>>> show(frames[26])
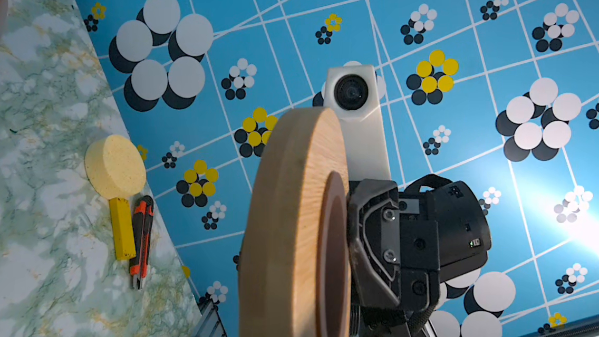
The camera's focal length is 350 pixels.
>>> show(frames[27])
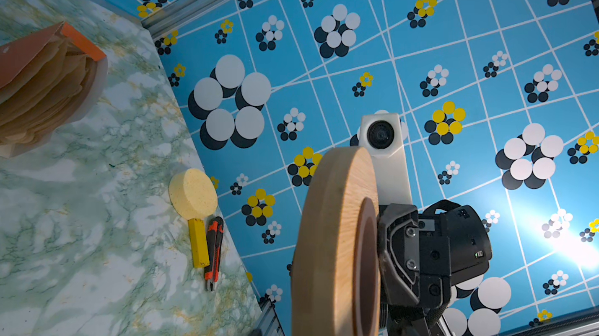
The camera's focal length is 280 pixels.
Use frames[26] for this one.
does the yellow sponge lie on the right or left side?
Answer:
left
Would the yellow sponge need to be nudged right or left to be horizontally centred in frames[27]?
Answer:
right
